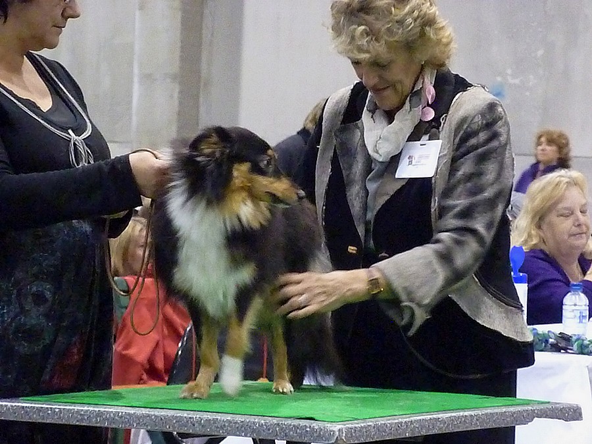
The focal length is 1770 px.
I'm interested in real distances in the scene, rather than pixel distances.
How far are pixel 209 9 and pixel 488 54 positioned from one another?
212 centimetres

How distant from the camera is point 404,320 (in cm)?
342

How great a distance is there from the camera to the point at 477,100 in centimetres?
351

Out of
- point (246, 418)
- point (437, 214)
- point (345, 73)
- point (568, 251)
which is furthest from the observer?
point (345, 73)

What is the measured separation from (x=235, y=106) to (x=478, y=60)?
6.10 ft

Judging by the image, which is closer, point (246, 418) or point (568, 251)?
point (246, 418)

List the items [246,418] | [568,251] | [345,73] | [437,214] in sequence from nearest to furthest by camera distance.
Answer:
[246,418] → [437,214] → [568,251] → [345,73]

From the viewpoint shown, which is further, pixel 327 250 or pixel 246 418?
pixel 327 250

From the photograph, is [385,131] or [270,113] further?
[270,113]

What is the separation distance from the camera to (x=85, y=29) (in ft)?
46.8

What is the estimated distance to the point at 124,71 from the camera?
1410 cm

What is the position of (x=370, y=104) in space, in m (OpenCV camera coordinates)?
(0.16, -0.25, 3.80)

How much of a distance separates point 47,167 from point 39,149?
0.13 feet

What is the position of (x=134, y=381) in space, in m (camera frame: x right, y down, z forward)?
(-0.56, 0.56, 6.18)

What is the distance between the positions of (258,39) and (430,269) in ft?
31.9

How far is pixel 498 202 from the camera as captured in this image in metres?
3.45

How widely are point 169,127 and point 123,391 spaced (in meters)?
9.49

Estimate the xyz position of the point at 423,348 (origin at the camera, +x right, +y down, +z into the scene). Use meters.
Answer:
(0.26, 0.26, 3.58)

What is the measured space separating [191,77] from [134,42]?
0.89 meters

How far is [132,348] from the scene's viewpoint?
615 centimetres

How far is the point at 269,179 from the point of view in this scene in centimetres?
324

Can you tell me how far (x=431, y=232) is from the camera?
357 centimetres

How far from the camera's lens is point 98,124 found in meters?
14.1
